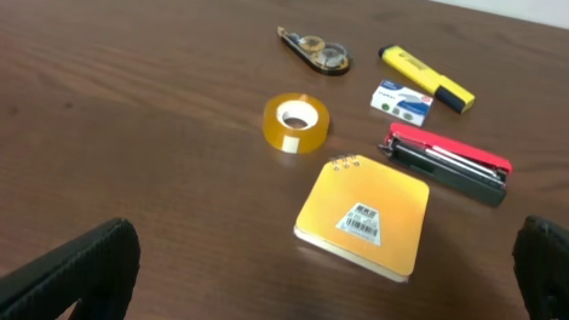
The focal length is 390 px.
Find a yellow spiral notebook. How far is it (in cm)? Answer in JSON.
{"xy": [361, 217], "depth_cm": 26.6}
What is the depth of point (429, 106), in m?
0.367
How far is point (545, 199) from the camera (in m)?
0.319
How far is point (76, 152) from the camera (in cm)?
29.2
